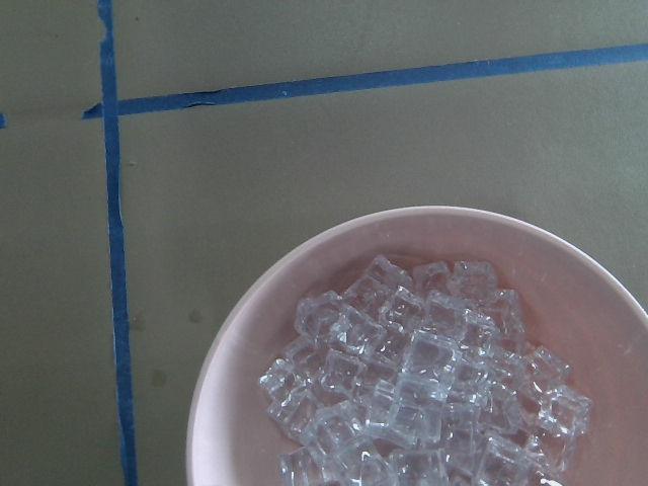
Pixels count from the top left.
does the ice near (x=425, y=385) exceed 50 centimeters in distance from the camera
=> no
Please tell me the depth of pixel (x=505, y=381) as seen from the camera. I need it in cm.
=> 24.2 centimeters
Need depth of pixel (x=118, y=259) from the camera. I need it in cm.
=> 30.0 centimeters
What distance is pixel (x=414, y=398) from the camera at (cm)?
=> 23.8 centimeters
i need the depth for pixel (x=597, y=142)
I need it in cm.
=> 28.8 centimeters
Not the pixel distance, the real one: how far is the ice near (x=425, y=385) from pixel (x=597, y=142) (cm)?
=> 18.5 centimeters
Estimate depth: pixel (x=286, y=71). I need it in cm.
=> 30.1 centimeters
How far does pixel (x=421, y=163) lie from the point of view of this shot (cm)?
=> 29.3 centimeters
